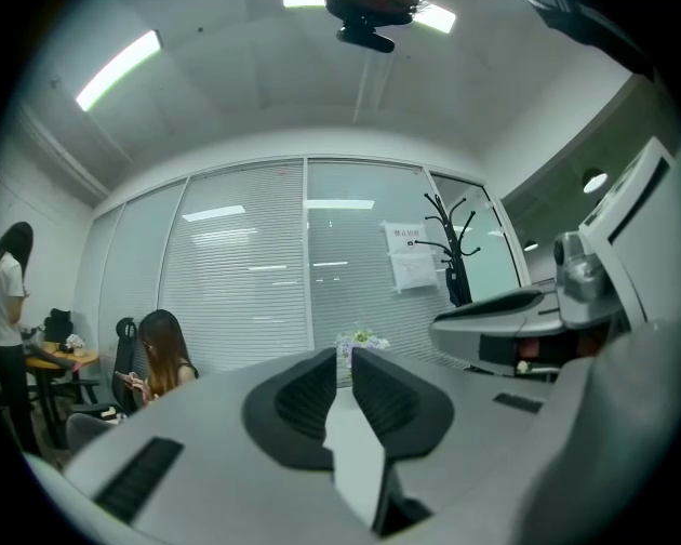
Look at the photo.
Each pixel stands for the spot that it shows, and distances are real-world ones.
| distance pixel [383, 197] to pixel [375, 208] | 5.1 inches |
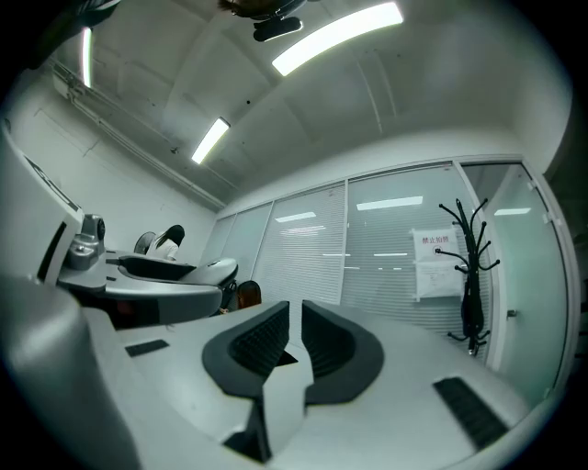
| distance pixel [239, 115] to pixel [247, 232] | 81.2 inches |
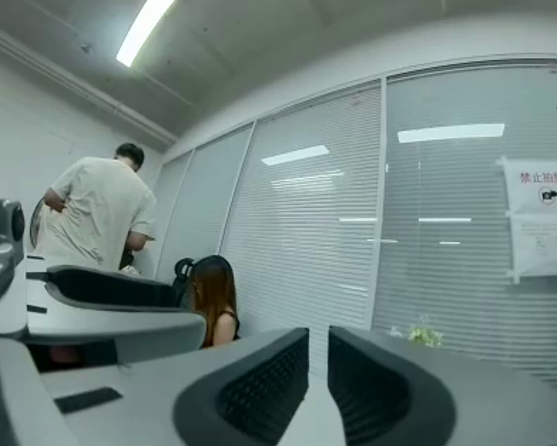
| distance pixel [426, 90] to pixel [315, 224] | 36.9 inches |
